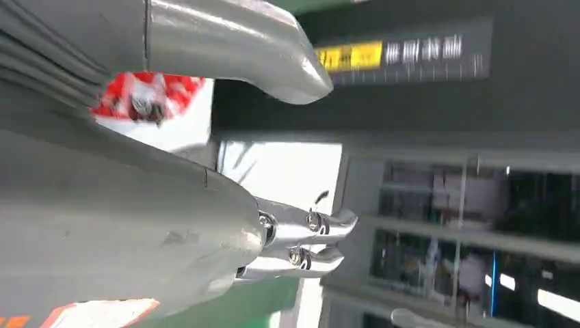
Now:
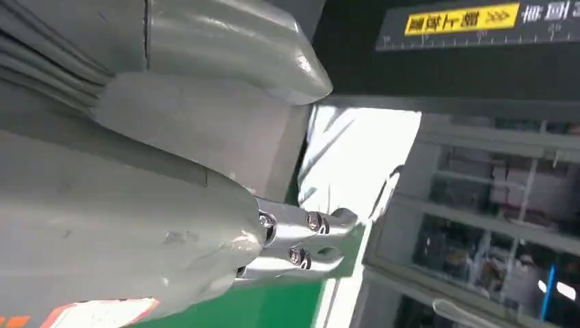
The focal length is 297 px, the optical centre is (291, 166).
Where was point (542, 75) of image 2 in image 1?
[404, 112]
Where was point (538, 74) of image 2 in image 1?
[401, 110]
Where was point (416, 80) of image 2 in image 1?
[302, 119]
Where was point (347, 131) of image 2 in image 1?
[256, 167]
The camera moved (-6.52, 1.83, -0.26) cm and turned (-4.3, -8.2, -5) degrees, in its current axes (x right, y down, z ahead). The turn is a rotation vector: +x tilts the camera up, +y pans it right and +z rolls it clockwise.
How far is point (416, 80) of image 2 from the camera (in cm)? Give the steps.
Match in image 1: (302, 119)
Lens distortion: small
Corrected for the turn = (302, 119) rotated by (4.3, 8.2, 5) degrees = (351, 98)
Parallax in x = 351 − 416 = -65 px
Pixels from centre = 351 − 291 = 60 px
Depth = (focal length × move right − pixels from centre × move ahead) ÷ parallax = (297 × (-6.52) − 60 × (-0.26)) ÷ (-65) = (-1936.44 − (-15.6)) ÷ (-65) = -1920.84 ÷ (-65) = 29.6 cm
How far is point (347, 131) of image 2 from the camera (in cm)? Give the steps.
Match in image 1: (256, 167)
Lens distortion: small
Corrected for the turn = (256, 167) rotated by (4.3, 8.2, 5) degrees = (300, 144)
Parallax in x = 300 − 347 = -47 px
Pixels from centre = 300 − 291 = 9 px
Depth = (focal length × move right − pixels from centre × move ahead) ÷ parallax = (297 × (-6.52) − 9 × (-0.26)) ÷ (-47) = (-1936.44 − (-2.34)) ÷ (-47) = -1934.1 ÷ (-47) = 41.2 cm
